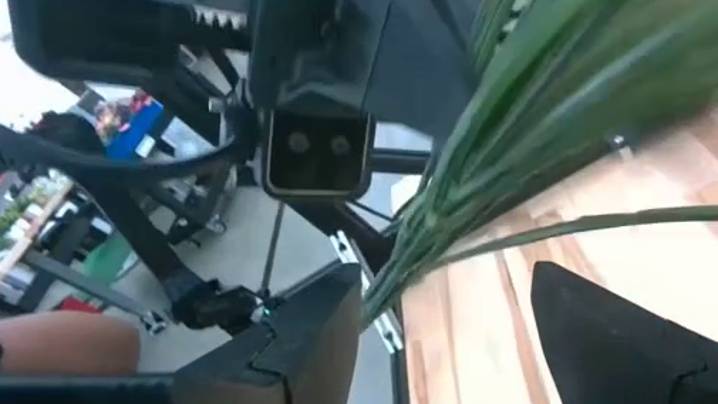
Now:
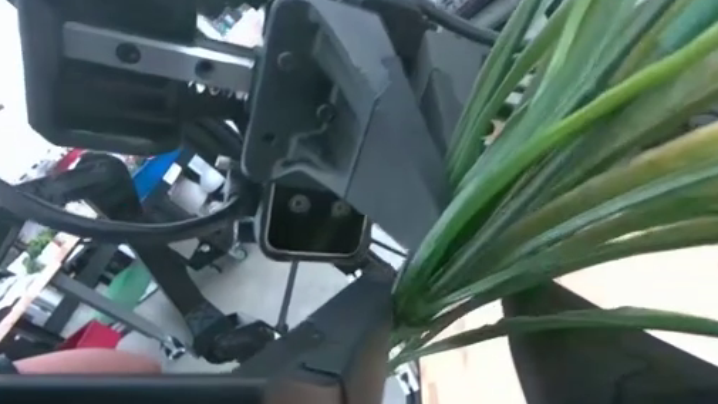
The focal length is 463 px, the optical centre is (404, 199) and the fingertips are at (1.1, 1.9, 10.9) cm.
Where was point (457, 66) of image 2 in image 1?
out of view
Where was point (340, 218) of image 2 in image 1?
[340, 156]
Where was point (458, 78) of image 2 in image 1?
out of view
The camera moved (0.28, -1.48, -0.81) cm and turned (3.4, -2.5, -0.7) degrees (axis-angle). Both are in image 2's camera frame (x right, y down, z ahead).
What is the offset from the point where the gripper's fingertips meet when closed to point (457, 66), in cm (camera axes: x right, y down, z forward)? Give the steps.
Same point in image 1: out of view, so can't triangulate
Depth ≈ 12.2 cm
Right of the camera = (x − centre x) × depth / focal length = (457 − 404) × 12.2 / 463 = 1.4 cm
Down from the camera = (y − centre y) × depth / focal length = (66 − 199) × 12.2 / 463 = -3.5 cm
Offset = (right, down, depth) − fingertips = (1.4, -3.5, 12.2) − (1.1, 1.9, 10.9) = (0.3, -5.4, 1.3) cm
Is that point where the fingertips would close? no
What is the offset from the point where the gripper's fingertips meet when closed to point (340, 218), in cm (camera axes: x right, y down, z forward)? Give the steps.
Same point in image 1: (340, 156)
Lens distortion: small
Without the rotation = (340, 156) rotated by (-3.4, 2.5, 0.7) degrees = (361, 183)
Parallax in y = 183 − 218 = -35 px
Pixels from centre = 183 − 199 = -16 px
Depth = (focal length × move down − pixels from centre × move ahead) / parallax = (463 × (-1.48) − (-16) × (-0.81)) / (-35) = (-685.24 − 12.96) / (-35) = -698.2 / (-35) = 19.9 cm
Right of the camera = (x − centre x) × depth / focal length = (340 − 404) × 19.9 / 463 = -2.8 cm
Down from the camera = (y − centre y) × depth / focal length = (218 − 199) × 19.9 / 463 = 0.8 cm
Offset = (right, down, depth) − fingertips = (-2.8, 0.8, 19.9) − (1.1, 1.9, 10.9) = (-3.9, -1.1, 9.0) cm
Is that point where the fingertips would close? no
